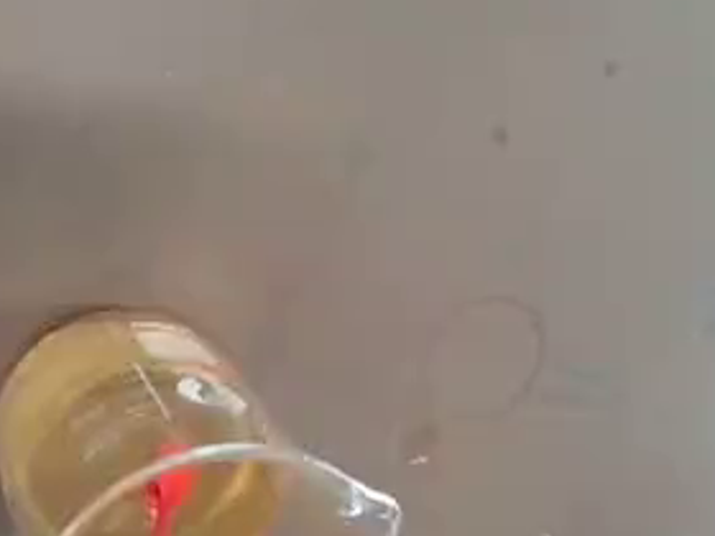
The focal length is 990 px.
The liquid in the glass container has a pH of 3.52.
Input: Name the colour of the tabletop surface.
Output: Greyish brown
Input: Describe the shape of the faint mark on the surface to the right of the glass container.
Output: The faint mark is roughly a circular ring.
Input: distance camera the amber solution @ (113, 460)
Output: Around 19.2 centimeters.
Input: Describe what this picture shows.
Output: A clear glass beaker with a pouring spout holds a yellowish-brown liquid and a red object, on a dull grey-brown surface with a few spots and a faint mark.
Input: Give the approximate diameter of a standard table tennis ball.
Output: About 40 mm
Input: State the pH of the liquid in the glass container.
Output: The liquid has a pH of 3.52.
